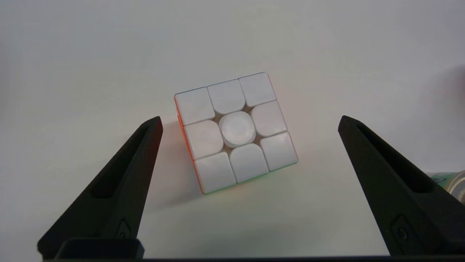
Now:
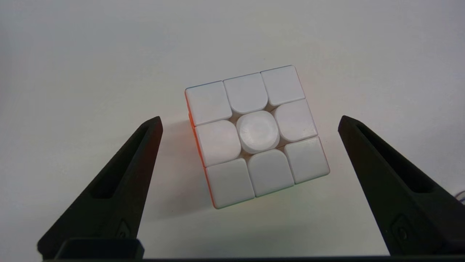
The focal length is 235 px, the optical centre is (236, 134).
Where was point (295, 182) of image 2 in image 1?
[269, 170]
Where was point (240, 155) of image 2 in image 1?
[223, 149]
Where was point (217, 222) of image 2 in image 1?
[206, 209]
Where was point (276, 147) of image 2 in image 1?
[253, 141]
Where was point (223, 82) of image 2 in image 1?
[206, 88]
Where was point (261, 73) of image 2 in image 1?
[238, 79]
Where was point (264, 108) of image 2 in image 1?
[242, 109]
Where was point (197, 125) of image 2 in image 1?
[185, 125]
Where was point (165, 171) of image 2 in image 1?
[158, 166]
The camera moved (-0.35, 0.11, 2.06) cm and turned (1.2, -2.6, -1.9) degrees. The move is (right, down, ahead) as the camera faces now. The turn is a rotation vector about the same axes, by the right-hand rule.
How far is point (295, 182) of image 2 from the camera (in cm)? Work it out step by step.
Same point in image 1: (269, 170)
Lens distortion: small
Corrected for the turn = (269, 170) rotated by (-1.2, 2.6, 1.9) degrees = (279, 177)
Parallax in x = 279 - 295 = -16 px
Pixels from centre = 279 - 236 = 43 px
Depth = (focal length × move right - pixels from centre × move ahead) / parallax = (235 × (-0.35) - 43 × 2.06) / (-16) = (-82.25 - 88.58) / (-16) = -170.83 / (-16) = 10.7 cm
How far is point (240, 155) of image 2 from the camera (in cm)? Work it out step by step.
Same point in image 1: (223, 149)
Lens distortion: small
Corrected for the turn = (223, 149) rotated by (-1.2, 2.6, 1.9) degrees = (233, 154)
Parallax in x = 233 - 240 = -7 px, too small to triangulate
Depth ≈ 10.4 cm
